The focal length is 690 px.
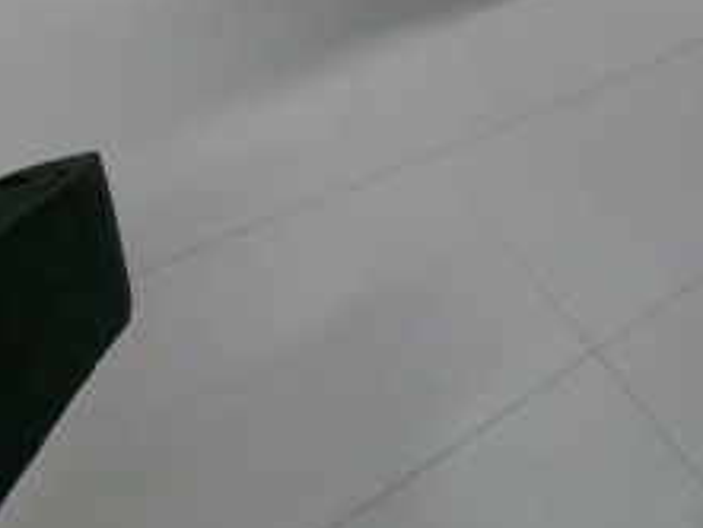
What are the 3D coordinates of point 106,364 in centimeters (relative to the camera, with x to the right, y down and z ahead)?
(-6.7, 2.8, 19.8)

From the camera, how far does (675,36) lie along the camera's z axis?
12.53 inches

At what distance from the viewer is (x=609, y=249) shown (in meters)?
0.243

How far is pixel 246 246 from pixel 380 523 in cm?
9.4

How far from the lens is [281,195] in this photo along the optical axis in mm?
238

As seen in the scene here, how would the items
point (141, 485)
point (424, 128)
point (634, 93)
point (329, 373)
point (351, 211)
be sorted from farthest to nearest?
point (634, 93) → point (424, 128) → point (351, 211) → point (329, 373) → point (141, 485)

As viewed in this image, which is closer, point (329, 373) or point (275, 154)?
point (329, 373)

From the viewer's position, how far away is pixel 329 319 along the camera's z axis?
21.5 cm

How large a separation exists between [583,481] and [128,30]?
0.229 m

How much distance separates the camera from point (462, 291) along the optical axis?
8.89 inches

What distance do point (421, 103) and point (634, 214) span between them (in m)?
0.093

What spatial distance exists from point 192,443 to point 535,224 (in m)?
0.137

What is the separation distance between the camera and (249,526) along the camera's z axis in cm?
18.0

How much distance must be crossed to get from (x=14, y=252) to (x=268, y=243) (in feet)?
0.508

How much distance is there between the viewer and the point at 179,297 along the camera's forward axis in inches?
8.37

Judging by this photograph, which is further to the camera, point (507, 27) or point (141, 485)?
point (507, 27)

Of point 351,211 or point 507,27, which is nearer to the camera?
point 351,211

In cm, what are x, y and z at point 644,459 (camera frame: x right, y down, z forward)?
(8.8, 5.9, 20.2)

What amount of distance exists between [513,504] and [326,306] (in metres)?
0.080

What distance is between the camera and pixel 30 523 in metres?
0.175

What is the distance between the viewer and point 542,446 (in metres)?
0.201

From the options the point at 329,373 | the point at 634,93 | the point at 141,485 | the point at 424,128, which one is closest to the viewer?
the point at 141,485

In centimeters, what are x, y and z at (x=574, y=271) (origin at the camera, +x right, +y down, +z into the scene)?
(7.8, 0.3, 23.6)
